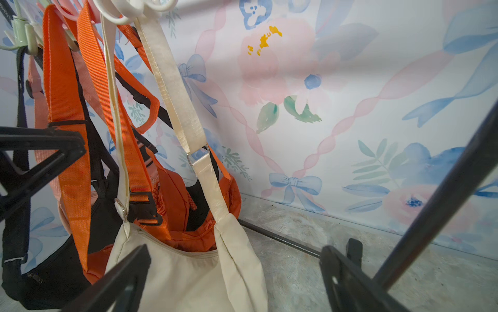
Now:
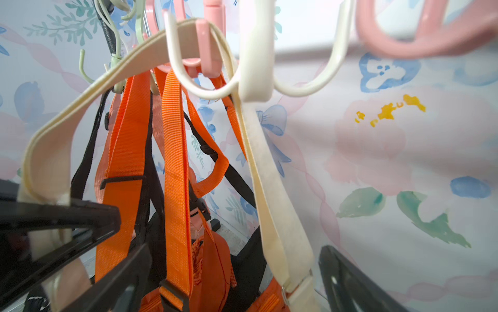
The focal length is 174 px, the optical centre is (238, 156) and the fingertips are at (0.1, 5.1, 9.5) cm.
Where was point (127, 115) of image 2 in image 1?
[53, 64]
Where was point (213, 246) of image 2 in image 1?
[167, 176]
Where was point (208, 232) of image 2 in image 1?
[160, 168]
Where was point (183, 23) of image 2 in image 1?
out of view
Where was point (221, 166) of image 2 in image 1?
[153, 108]
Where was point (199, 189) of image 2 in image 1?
[141, 129]
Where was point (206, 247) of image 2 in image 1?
[162, 179]
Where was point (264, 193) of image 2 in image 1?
[165, 88]
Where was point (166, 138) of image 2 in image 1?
[93, 74]
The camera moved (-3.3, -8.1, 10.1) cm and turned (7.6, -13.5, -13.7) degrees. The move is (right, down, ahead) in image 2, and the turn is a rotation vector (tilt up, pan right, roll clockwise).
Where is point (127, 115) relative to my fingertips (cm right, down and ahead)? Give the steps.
Same point in image 1: (53, 64)
Lens distortion: small, but non-square pixels can throw off triangulation
Depth by eye ≈ 18.3 cm
Right of the camera ≈ -11.5 cm
Down from the camera ≈ -4.0 cm
From the fingertips = (right, down, depth) - fingertips = (-11.5, -4.0, 18.3) - (0.1, 5.1, 9.5) = (-11.6, -9.1, 8.8) cm
Would the fingertips close on that exact spot? no
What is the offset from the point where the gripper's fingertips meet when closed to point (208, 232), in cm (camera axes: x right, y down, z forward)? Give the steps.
Same point in image 1: (160, 168)
Lens distortion: small
With the camera's turn undone = (160, 168) rotated by (-7.6, 13.5, 13.7) degrees = (201, 177)
Parallax in y = 177 - 232 = -55 px
Pixels from centre = 177 - 156 = 21 px
Depth = (focal length · move down - pixels from centre · move ahead) / parallax = (174 · (-8.1) - 21 · 10.1) / (-55) = (-1409.4 - 212.1) / (-55) = -1621.5 / (-55) = 29.5 cm
Right of the camera ≈ -4.9 cm
Down from the camera ≈ 12.1 cm
From the fingertips = (right, down, depth) - fingertips = (-4.9, 12.1, 29.5) - (0.1, 5.1, 9.5) = (-5.0, 7.0, 20.0) cm
Would the fingertips close on that exact spot? no
